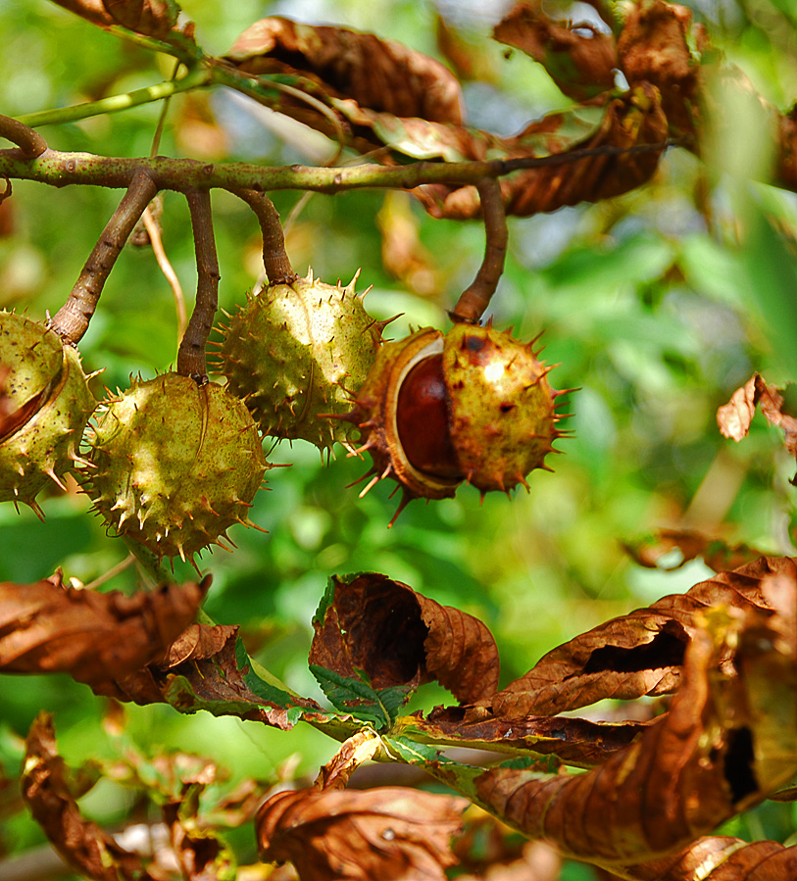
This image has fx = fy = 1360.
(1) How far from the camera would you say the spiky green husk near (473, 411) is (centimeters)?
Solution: 36.5 centimeters.
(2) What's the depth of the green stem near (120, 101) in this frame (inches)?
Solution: 16.7 inches.
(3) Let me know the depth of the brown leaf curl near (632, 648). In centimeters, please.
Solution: 35.8 centimeters.
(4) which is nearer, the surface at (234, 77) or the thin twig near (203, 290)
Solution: The thin twig near (203, 290).
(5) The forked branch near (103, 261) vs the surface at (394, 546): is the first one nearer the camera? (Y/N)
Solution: Y.
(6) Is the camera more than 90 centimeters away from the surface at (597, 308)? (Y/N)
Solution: N.
